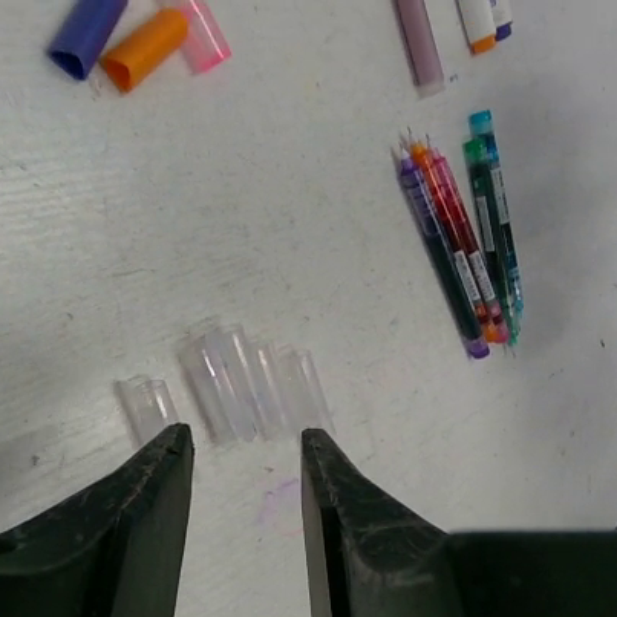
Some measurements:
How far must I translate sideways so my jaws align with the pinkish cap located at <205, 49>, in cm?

1.7cm to the left

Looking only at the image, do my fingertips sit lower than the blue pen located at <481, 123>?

yes

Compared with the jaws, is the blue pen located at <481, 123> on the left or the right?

right

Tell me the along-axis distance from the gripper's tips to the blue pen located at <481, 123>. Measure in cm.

approx. 21.5cm

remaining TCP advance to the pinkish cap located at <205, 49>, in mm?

approx. 136mm

